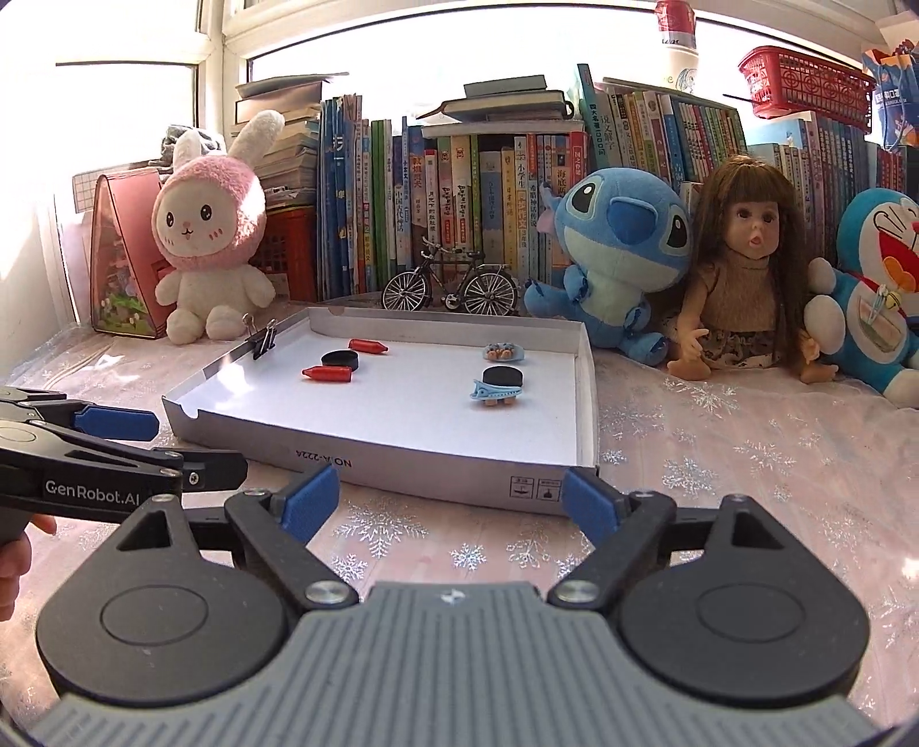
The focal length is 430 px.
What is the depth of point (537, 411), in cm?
31.4
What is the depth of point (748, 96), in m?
0.445
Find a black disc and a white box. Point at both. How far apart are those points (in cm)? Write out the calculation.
Black disc: at (499, 374), depth ≈ 35.9 cm
White box: at (403, 429), depth ≈ 29.7 cm
Gap in the image plane ≈ 8.2 cm
Depth gap = 35.9 - 29.7 = 6.2 cm
Straight-line distance = √(gap in the image plane² + depth gap²) = √(8.2² + 6.2²) = 10.3 cm
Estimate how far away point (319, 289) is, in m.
0.590
